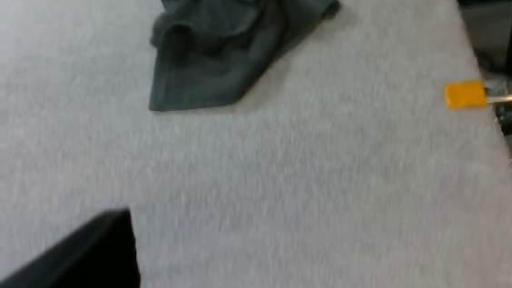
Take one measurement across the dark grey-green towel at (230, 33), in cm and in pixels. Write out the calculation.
Real size ~ 16.2 cm
Endpoints: (153, 32), (307, 34)
Size in pixels = sqrt((307 - 153)**2 + (34 - 32)**2) = 154 px
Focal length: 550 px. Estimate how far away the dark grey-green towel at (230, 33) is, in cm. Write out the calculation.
Depth = focal length * real size / size in pixels = 550 * 16.2 / 154 = 57.9 cm
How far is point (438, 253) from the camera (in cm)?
42.8
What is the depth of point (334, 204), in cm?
46.6
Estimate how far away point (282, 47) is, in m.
0.58
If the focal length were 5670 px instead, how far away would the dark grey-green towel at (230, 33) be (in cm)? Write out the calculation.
Depth = focal length * real size / size in pixels = 5670 * 16.2 / 154 = 596.5 cm
